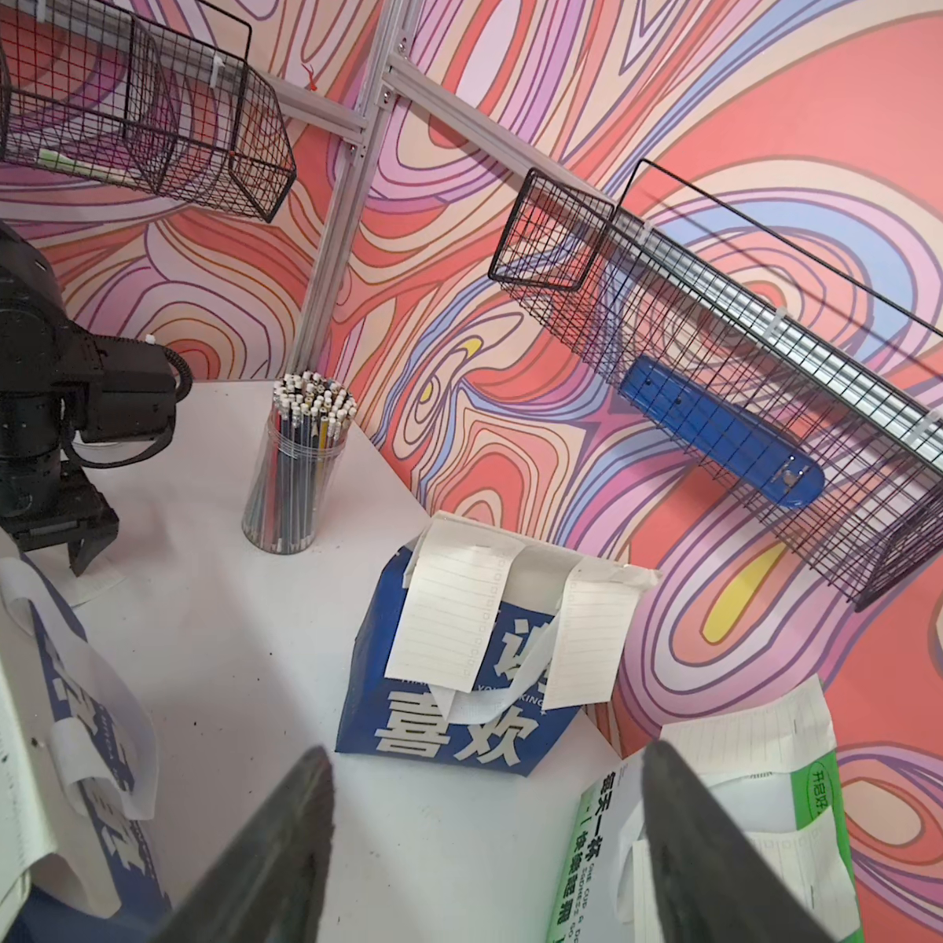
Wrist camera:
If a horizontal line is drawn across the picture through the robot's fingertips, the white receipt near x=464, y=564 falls above it.
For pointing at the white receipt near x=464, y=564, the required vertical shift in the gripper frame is down.
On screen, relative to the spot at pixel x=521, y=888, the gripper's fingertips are higher.
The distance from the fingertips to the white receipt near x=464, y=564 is 294 mm.
